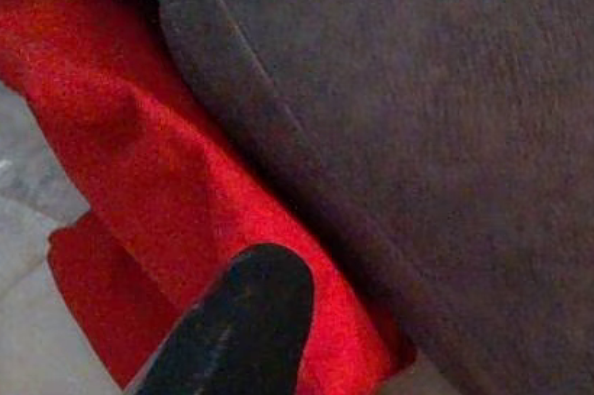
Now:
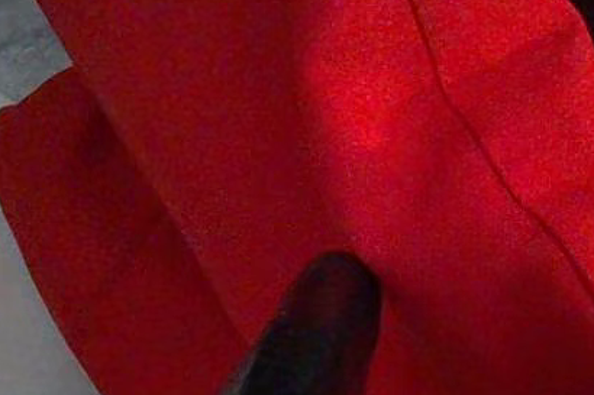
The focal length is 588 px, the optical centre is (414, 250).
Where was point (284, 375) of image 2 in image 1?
on the gripper
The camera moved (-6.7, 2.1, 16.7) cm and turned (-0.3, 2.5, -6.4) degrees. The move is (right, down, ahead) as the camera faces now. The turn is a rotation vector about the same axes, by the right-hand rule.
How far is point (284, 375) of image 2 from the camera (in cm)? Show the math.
In image 1: it moves with the camera, so can't triangulate
Depth by eye: about 6.4 cm
